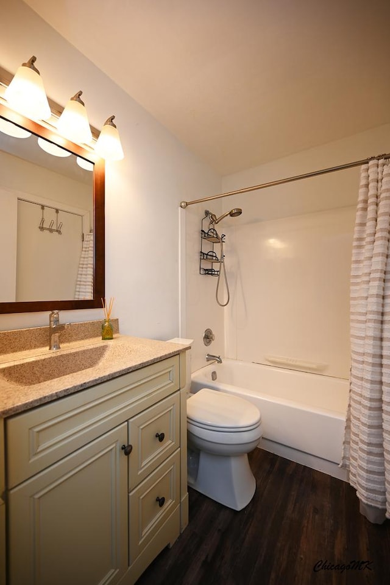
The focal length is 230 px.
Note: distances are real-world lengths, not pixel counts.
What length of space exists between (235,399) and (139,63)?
2051 millimetres

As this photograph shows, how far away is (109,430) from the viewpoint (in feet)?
2.52

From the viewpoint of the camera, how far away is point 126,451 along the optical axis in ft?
2.66

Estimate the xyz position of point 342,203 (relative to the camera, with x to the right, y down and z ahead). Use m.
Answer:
(1.25, -0.75, 1.94)

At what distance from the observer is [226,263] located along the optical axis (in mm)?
2568

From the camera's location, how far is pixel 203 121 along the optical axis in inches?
67.7

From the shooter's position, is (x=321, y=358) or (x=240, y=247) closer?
(x=321, y=358)

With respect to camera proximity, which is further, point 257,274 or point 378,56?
point 257,274

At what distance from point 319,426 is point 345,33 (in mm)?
2152

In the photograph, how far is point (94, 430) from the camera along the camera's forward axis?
28.3 inches

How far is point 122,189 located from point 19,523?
1492 millimetres

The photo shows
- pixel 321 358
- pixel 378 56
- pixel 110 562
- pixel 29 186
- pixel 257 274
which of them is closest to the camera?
pixel 110 562

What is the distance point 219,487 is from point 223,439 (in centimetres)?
33

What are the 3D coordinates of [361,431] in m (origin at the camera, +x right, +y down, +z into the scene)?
(0.87, 0.73, 1.20)

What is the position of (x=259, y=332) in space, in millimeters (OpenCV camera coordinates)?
(668, 414, 2363)

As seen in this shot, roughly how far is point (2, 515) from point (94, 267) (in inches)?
39.4

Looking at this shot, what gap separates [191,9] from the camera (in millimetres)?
1036

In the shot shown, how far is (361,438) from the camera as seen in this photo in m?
1.20

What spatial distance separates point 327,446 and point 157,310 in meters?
1.41

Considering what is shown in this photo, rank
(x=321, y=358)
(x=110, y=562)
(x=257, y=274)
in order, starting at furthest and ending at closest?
(x=257, y=274) → (x=321, y=358) → (x=110, y=562)

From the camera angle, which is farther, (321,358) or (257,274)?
(257,274)

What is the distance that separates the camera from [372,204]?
1287 millimetres

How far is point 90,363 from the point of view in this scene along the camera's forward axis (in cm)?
108
